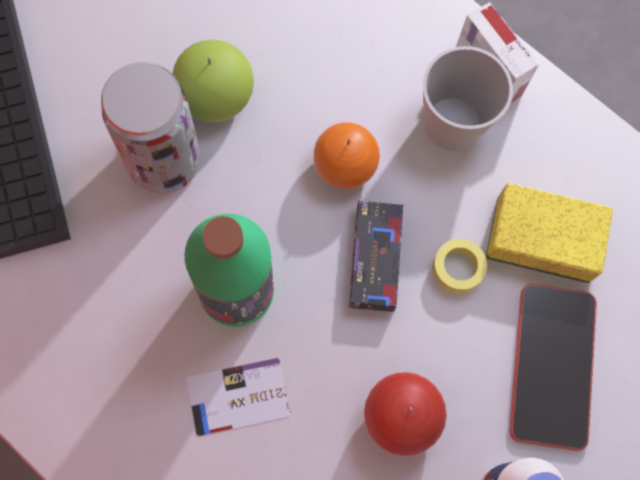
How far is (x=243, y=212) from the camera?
88.3cm

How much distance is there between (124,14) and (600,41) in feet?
3.32

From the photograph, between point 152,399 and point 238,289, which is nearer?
point 238,289

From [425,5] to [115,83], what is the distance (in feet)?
1.16

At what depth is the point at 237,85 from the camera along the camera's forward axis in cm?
85.5

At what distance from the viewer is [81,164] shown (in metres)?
0.89

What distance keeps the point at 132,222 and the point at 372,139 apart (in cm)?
24.0

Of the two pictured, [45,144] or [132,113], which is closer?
[132,113]

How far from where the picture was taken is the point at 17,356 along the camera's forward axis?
0.84 m

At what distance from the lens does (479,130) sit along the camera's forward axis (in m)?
0.84

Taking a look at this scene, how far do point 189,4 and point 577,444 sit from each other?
56.9cm

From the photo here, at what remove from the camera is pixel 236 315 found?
2.634ft

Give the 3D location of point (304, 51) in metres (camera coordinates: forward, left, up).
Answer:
(0.933, 0.016, 0.190)

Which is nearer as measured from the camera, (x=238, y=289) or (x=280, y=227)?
(x=238, y=289)

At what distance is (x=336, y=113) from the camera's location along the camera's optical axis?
0.92 m

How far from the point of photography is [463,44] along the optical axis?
3.000 feet

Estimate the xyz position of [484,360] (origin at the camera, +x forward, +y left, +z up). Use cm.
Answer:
(85.0, -15.1, -11.1)

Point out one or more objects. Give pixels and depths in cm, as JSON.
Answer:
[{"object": "bottle", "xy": [231, 269], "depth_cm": 71.4}, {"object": "jar", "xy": [151, 126], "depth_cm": 75.2}]
